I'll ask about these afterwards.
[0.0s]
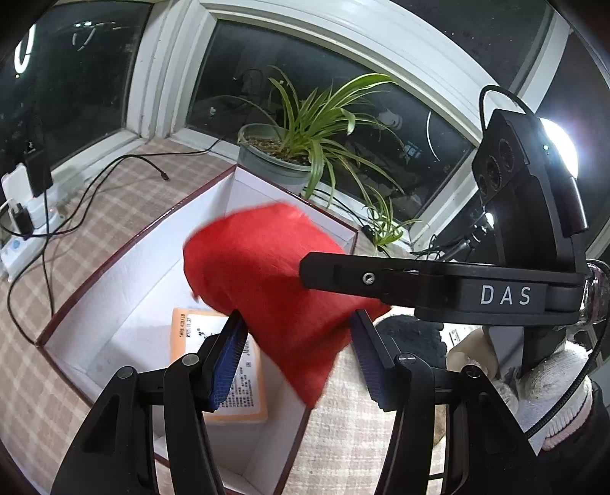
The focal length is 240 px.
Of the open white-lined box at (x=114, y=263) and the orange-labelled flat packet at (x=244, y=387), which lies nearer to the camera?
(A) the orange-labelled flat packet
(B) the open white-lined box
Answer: (B) the open white-lined box
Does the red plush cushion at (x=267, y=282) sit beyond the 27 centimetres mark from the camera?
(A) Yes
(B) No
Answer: (B) No
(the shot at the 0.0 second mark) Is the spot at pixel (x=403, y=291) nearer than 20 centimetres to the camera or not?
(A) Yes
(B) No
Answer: (A) Yes
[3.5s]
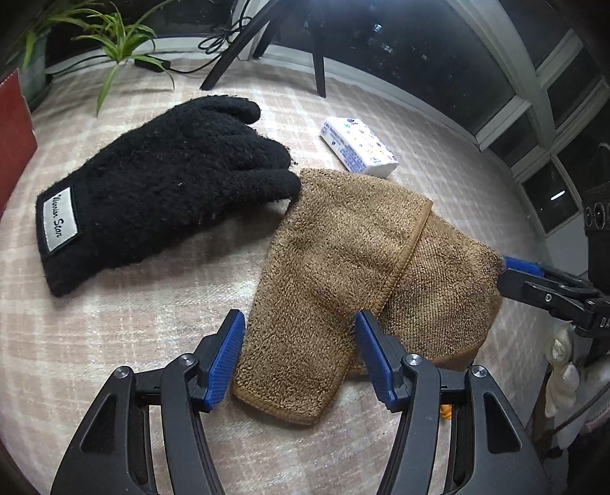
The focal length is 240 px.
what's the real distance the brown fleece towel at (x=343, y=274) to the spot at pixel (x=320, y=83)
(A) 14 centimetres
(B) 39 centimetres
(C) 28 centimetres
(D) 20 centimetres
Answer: (C) 28 centimetres
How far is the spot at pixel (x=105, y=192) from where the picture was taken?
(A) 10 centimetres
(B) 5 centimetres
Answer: (A) 10 centimetres
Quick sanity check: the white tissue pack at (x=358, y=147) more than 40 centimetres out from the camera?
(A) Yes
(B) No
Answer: (B) No
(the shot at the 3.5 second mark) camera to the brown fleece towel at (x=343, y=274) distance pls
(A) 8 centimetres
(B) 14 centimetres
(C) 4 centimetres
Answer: (B) 14 centimetres
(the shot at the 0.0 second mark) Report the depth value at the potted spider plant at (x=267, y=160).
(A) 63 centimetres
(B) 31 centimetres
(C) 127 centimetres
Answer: (B) 31 centimetres
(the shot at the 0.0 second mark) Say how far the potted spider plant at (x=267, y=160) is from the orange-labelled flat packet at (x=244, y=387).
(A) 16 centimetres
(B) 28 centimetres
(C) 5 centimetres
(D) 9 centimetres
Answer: (B) 28 centimetres
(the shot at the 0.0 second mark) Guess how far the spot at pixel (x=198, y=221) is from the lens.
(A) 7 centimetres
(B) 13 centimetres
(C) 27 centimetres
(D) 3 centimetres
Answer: (C) 27 centimetres
